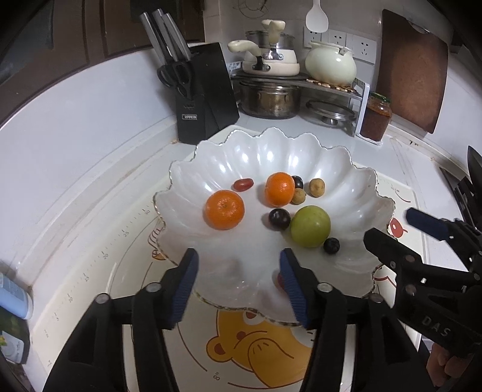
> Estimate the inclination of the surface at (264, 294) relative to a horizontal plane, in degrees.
~53°
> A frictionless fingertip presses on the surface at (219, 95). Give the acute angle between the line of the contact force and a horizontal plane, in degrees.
~0°
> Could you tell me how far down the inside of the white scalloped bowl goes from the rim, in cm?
~6.1 cm
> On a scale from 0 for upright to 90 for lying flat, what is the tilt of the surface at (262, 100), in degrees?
~2°
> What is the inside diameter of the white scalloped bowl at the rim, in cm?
~26.9 cm
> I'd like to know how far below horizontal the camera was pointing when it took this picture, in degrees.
~44°
